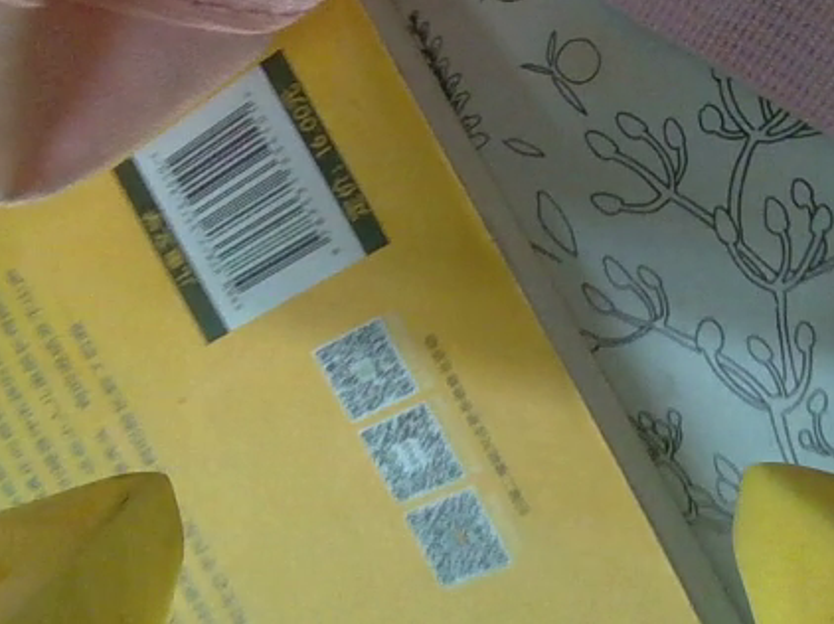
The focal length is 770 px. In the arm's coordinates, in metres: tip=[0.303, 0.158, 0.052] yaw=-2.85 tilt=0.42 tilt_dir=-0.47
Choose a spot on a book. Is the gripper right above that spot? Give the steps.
Book: at (291, 312)
Spot straight below the gripper: (505, 424)
Error right in the picture ~ -0.035 m
Error up in the picture ~ 0.016 m
Picture right, in the arm's axes = (cos(yaw), sin(yaw)) = (cos(-2.85), sin(-2.85)) = (-0.958, -0.287)
Picture up, in the arm's axes = (-sin(yaw), cos(yaw)) = (0.287, -0.958)
Move = error right * picture right + error up * picture up = -0.035 * (-0.958, -0.287) + 0.016 * (0.287, -0.958) = (0.038, -0.005) m
Goal = tip + move = (0.303, 0.158) + (0.038, -0.005) = (0.341, 0.153) m
Distance to move = sqrt(0.038**2 + (-0.005)**2) = 0.038 m
Lined up (within 0.02 m)? 0.038 >= 0.02, so no
